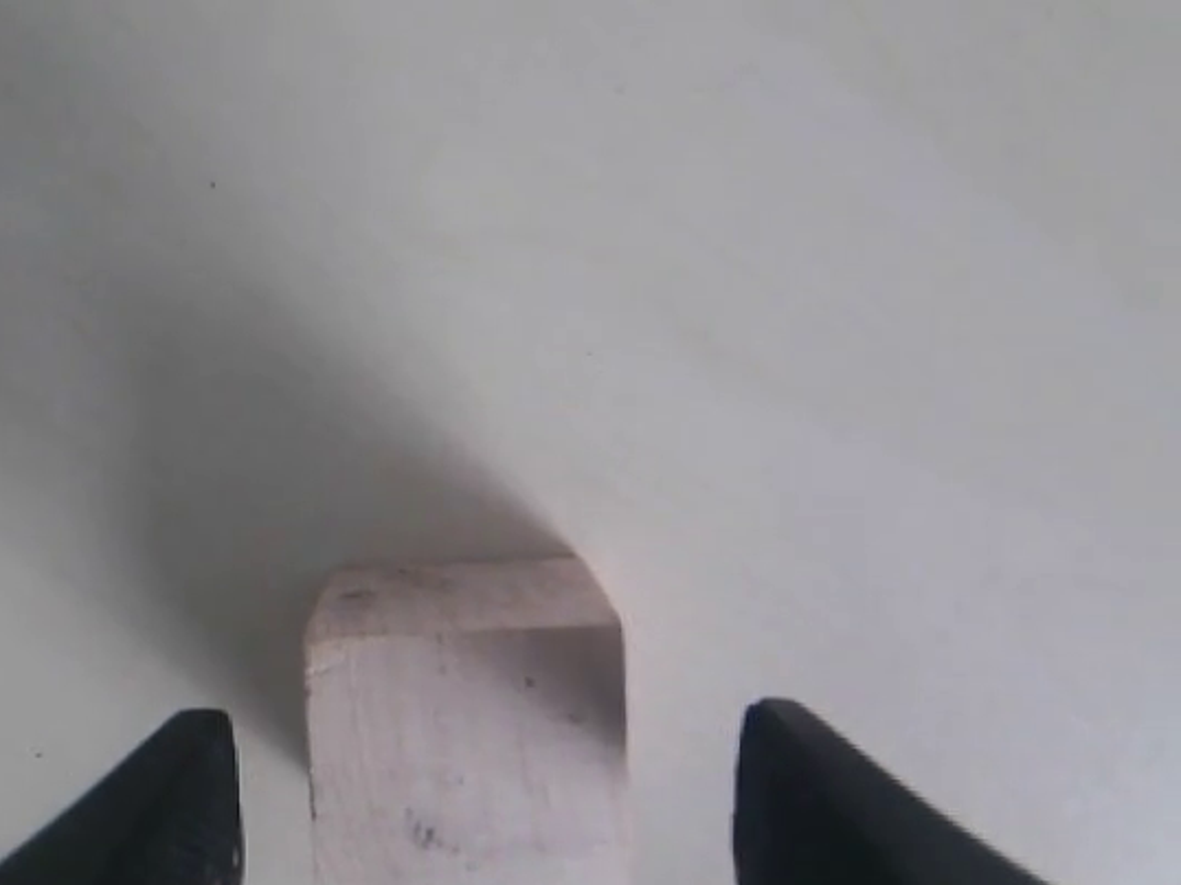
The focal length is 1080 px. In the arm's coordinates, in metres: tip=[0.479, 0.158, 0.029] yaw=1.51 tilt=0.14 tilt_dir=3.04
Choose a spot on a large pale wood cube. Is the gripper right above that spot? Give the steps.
Large pale wood cube: pixel (466, 681)
Going straight down, the gripper lands at: (486, 754)
Offset right in the picture ≈ -0.003 m
Offset up in the picture ≈ 0.009 m
Picture right, in the arm's axes = (cos(yaw), sin(yaw)) = (cos(1.51), sin(1.51)) = (0.061, 0.998)
Picture up, in the arm's axes = (-sin(yaw), cos(yaw)) = (-0.998, 0.061)
Move = offset right · picture right + offset up · picture up = -0.003 · (0.061, 0.998) + 0.009 · (-0.998, 0.061) = (-0.009, -0.002) m
New position = tip + move = (0.479, 0.158) + (-0.009, -0.002) = (0.470, 0.156) m
Length of the move = √((-0.009)² + (-0.002)²) = 0.009 m
Lined up (within 0.02 m)? 0.009 < 0.02, so yes
